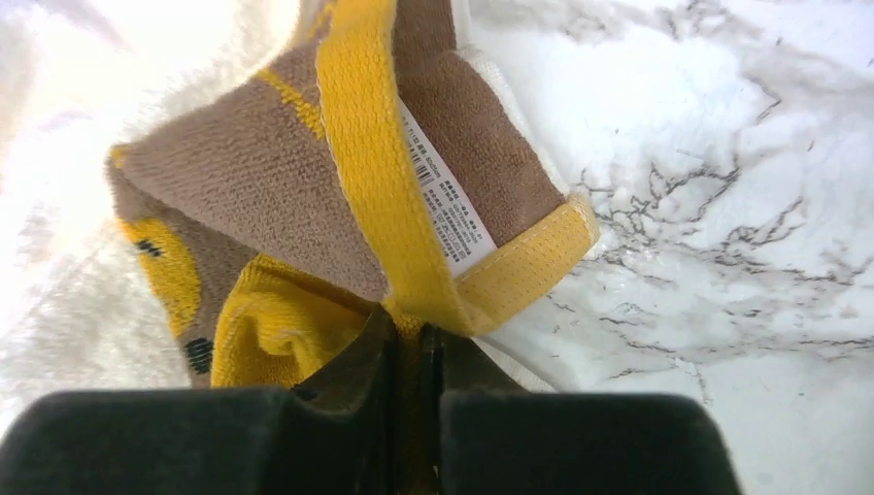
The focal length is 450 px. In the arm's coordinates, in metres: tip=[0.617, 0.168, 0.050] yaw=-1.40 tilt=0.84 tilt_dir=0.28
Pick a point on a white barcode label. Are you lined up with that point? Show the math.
White barcode label: at (460, 227)
Going straight down, the gripper lands at: (429, 295)
Offset right in the picture ~ 0.015 m
Offset up in the picture ~ 0.026 m
Picture right, in the arm's axes = (cos(yaw), sin(yaw)) = (cos(-1.40), sin(-1.40)) = (0.170, -0.985)
Picture up, in the arm's axes = (-sin(yaw), cos(yaw)) = (0.985, 0.170)
Move = offset right * picture right + offset up * picture up = 0.015 * (0.170, -0.985) + 0.026 * (0.985, 0.170) = (0.028, -0.010) m
New position = tip + move = (0.617, 0.168) + (0.028, -0.010) = (0.645, 0.158) m
Length of the move = sqrt(0.028**2 + (-0.010)**2) = 0.030 m
Lined up (within 0.02 m)? 0.030 >= 0.02, so no
